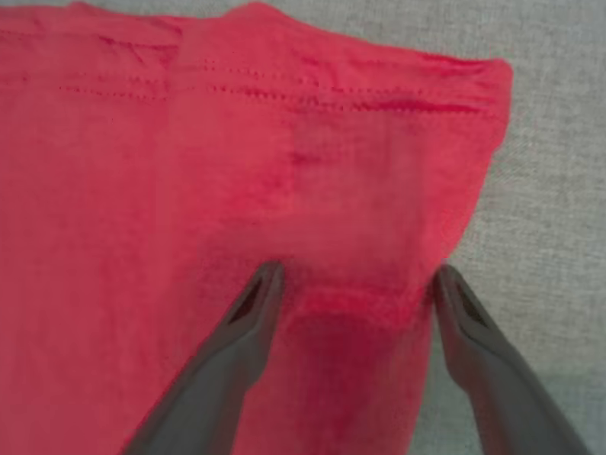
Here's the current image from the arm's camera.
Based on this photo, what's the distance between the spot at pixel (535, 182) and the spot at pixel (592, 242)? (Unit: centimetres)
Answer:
2.5
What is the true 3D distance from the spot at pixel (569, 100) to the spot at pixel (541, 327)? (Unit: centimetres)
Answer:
7.2
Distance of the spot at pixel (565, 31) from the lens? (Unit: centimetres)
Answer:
11.1
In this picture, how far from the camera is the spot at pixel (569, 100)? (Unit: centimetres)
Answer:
11.0
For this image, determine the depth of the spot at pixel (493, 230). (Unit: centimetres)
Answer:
10.9
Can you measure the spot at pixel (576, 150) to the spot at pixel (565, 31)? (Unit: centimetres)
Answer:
3.9
